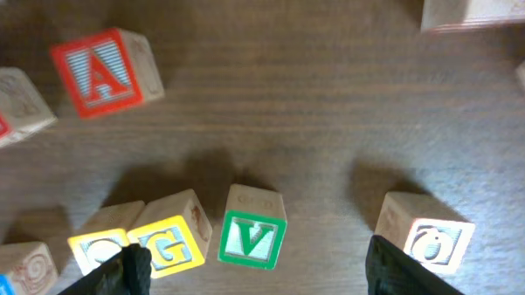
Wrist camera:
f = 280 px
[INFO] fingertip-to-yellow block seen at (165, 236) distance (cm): 6
